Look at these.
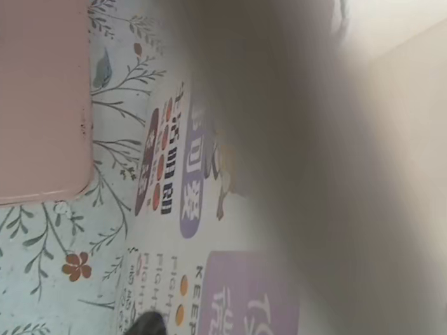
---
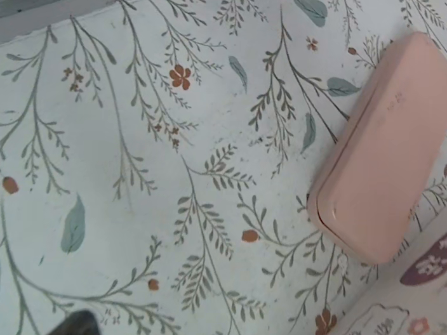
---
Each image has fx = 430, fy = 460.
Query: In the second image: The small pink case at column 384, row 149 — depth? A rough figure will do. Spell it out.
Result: two hundred eighty-one millimetres
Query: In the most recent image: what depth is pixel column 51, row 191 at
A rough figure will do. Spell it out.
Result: two hundred forty-three millimetres
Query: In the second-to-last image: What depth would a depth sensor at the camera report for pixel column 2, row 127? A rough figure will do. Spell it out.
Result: three hundred nine millimetres
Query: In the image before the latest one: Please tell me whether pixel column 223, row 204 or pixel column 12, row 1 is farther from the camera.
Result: pixel column 12, row 1
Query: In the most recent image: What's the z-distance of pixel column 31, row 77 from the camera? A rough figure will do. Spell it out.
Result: two hundred forty-one millimetres
